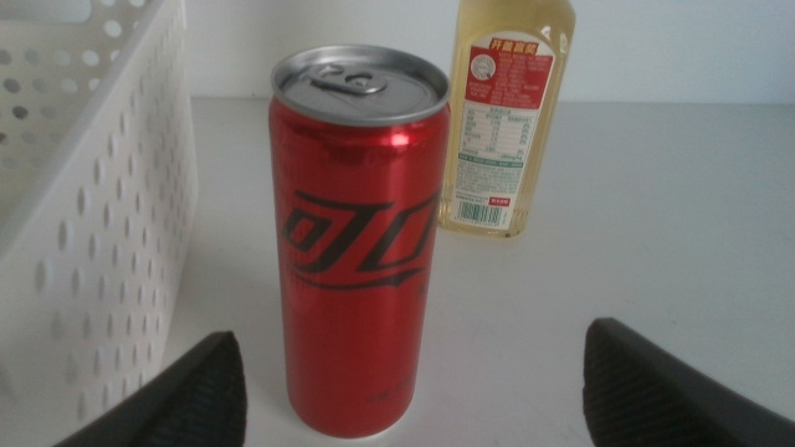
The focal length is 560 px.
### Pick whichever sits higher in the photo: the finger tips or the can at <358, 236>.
the can at <358, 236>

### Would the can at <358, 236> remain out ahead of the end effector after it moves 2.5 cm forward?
yes

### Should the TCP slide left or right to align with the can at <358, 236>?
left

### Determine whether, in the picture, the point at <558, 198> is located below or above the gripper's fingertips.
above

